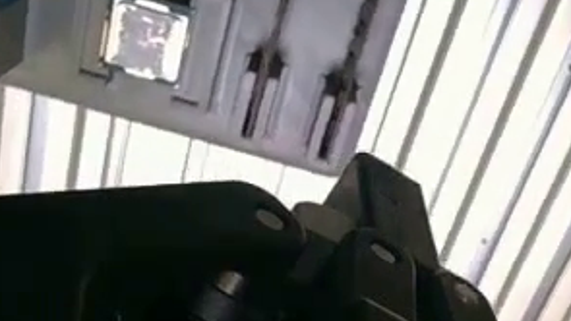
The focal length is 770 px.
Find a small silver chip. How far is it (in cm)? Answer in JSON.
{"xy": [146, 28], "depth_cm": 32.9}
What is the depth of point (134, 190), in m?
0.102
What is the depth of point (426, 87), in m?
0.360
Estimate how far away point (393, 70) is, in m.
0.356
